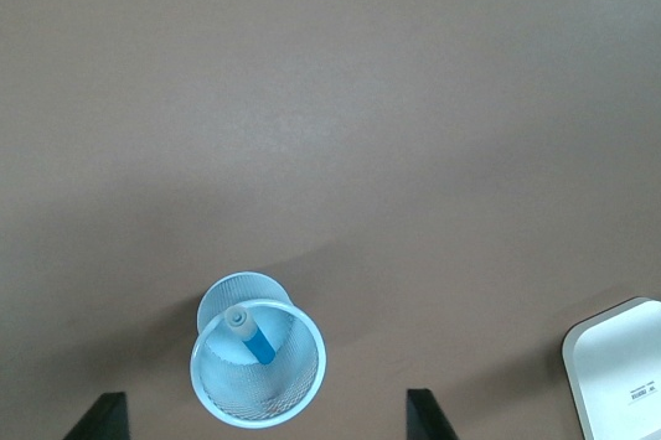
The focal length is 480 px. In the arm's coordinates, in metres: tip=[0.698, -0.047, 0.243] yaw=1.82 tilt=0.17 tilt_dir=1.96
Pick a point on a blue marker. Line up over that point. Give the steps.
Blue marker: pixel (239, 320)
Going straight down, the gripper lands at: (235, 268)
Error right in the picture ≈ -0.003 m
Error up in the picture ≈ -0.012 m
Picture right, in the arm's axes = (cos(yaw), sin(yaw)) = (cos(1.82), sin(1.82)) = (-0.247, 0.969)
Picture up, in the arm's axes = (-sin(yaw), cos(yaw)) = (-0.969, -0.247)
Move = error right × picture right + error up × picture up = -0.003 × (-0.247, 0.969) + (-0.012) × (-0.969, -0.247) = (0.012, 0.000) m
Target = tip + move = (0.698, -0.047) + (0.012, 0.000) = (0.710, -0.047) m
Distance to move = √(0.012² + 0.000²) = 0.012 m
Lined up already (within 0.02 m)? 0.012 < 0.02, so yes
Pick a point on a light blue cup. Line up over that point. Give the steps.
Light blue cup: pixel (256, 373)
Going straight down, the gripper lands at: (235, 268)
Error right in the picture ≈ 0.013 m
Error up in the picture ≈ -0.085 m
Picture right, in the arm's axes = (cos(yaw), sin(yaw)) = (cos(1.82), sin(1.82)) = (-0.247, 0.969)
Picture up, in the arm's axes = (-sin(yaw), cos(yaw)) = (-0.969, -0.247)
Move = error right × picture right + error up × picture up = 0.013 × (-0.247, 0.969) + (-0.085) × (-0.969, -0.247) = (0.079, 0.034) m
Target = tip + move = (0.698, -0.047) + (0.079, 0.034) = (0.777, -0.013) m
Distance to move = √(0.079² + 0.034²) = 0.086 m
Lined up already (within 0.02 m)? 0.086 ≥ 0.02, so no
